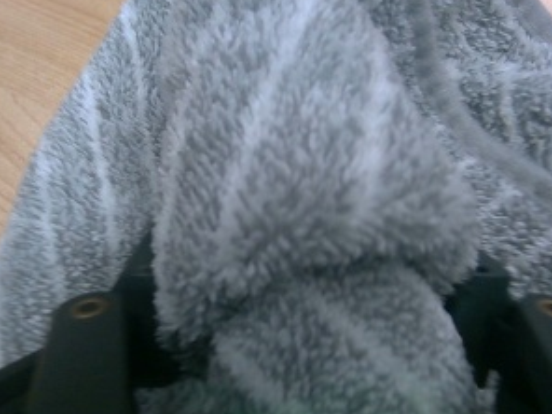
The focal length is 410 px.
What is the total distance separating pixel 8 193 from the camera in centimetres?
11.9

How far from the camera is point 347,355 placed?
0.204 ft

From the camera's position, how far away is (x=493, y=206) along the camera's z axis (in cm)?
9.7

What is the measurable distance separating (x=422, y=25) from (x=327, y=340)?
0.099 meters

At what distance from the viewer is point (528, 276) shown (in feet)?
0.297

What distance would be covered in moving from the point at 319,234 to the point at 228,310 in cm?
2.0

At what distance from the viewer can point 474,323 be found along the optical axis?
0.075m

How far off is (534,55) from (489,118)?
2.7cm

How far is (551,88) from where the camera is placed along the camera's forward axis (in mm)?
109

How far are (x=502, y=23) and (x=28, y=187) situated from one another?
142 mm

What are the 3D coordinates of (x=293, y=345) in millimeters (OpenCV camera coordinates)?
(3, 22, 63)

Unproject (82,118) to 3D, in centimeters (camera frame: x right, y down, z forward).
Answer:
(-5.3, -2.4, 10.9)

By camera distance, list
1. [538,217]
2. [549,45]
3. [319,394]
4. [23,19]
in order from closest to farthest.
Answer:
[319,394] < [538,217] < [549,45] < [23,19]

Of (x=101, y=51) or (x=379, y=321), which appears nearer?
(x=379, y=321)

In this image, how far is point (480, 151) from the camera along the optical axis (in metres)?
0.105

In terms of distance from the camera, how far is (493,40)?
121 mm

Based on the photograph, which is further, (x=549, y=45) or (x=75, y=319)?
(x=549, y=45)
